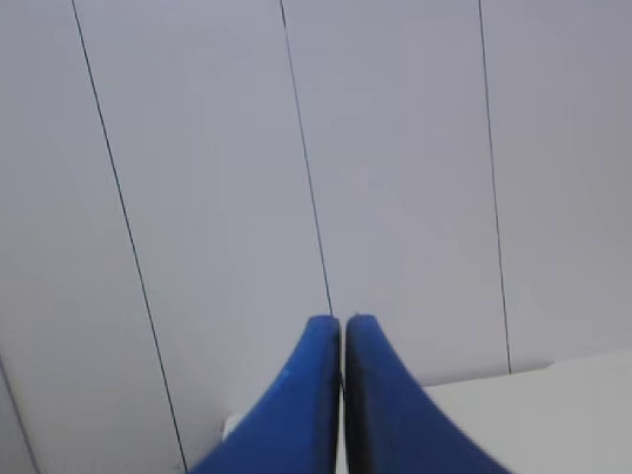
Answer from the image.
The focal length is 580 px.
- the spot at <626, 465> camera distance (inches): 41.9
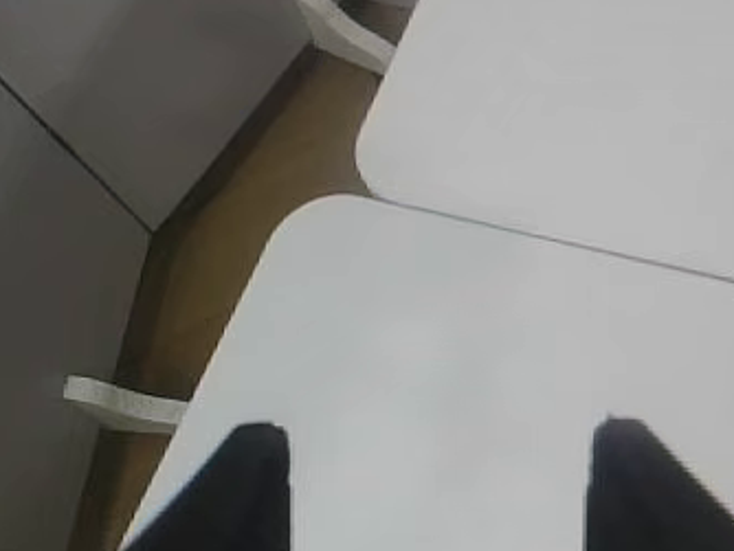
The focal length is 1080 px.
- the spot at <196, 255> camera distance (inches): 50.8
